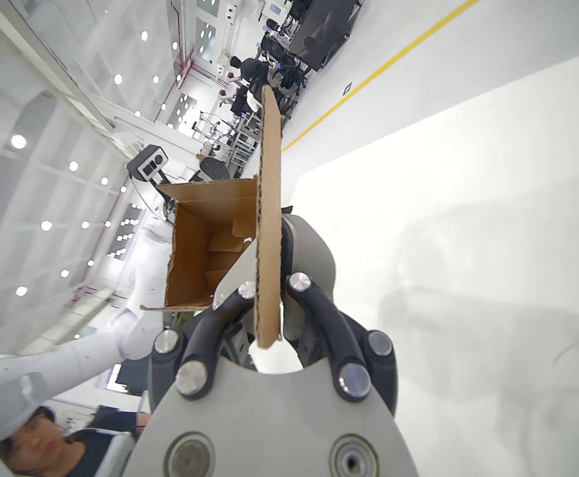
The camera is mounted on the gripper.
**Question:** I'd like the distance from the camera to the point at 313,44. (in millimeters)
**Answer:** 2937

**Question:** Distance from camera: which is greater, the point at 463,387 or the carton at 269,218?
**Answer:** point at 463,387

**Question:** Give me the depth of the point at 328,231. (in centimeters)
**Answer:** 49.2

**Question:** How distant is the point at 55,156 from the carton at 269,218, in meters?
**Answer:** 6.109

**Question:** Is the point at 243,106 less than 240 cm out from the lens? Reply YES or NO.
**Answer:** NO.

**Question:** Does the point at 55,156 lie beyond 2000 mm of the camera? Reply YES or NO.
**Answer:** YES.

